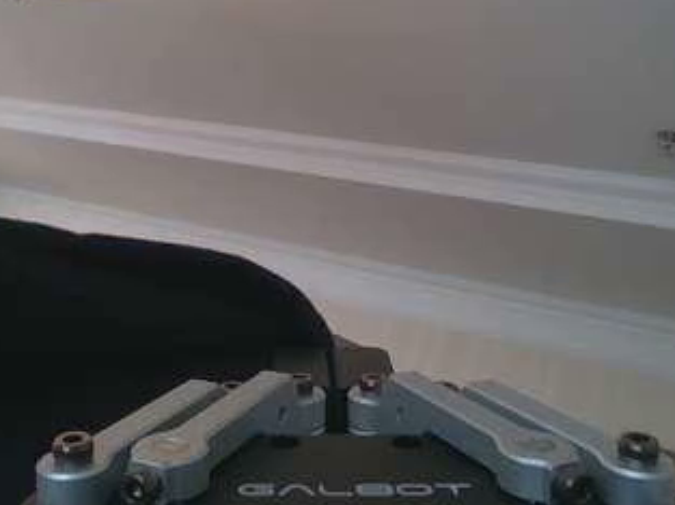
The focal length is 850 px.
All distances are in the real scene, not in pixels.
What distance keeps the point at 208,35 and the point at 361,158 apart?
76.6 centimetres

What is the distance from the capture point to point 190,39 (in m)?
2.786

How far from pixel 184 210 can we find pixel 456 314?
1.469 metres

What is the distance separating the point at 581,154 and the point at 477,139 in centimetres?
33.4

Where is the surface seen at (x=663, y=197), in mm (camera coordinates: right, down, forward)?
(1021, -179, 2722)

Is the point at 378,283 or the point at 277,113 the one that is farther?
the point at 378,283

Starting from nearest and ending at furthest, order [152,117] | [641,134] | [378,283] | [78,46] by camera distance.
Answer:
[641,134] → [78,46] → [152,117] → [378,283]

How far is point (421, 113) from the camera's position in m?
2.780

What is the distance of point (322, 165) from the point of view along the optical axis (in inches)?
126.55

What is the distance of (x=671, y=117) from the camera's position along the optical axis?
7.766ft

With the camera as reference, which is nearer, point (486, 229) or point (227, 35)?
point (227, 35)

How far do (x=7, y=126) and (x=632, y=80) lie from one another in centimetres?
290.5

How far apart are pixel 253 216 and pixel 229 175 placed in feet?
1.505

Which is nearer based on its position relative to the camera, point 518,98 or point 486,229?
point 518,98

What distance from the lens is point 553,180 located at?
2866mm

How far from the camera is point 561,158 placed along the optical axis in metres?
2.780

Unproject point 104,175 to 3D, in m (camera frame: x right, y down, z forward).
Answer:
(-1.175, -0.387, 4.176)

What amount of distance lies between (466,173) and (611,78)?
792 mm

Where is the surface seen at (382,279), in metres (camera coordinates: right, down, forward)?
(0.206, 0.120, 4.057)

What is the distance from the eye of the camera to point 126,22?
2810 mm

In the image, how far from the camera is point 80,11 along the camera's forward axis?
2.841 metres

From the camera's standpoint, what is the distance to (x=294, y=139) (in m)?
3.285

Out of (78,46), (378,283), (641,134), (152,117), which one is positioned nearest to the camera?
(641,134)
